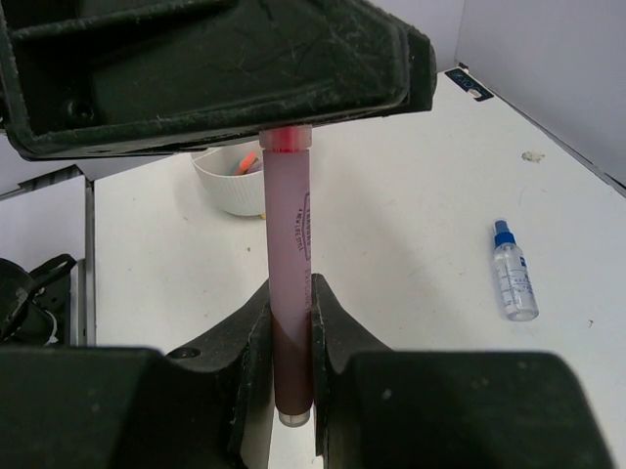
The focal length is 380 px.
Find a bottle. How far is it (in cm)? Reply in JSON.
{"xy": [515, 288], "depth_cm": 41.3}
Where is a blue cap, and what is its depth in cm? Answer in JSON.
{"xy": [503, 234], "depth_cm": 46.4}
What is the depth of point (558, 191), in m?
0.525
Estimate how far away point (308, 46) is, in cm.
7.3
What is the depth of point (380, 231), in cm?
51.5
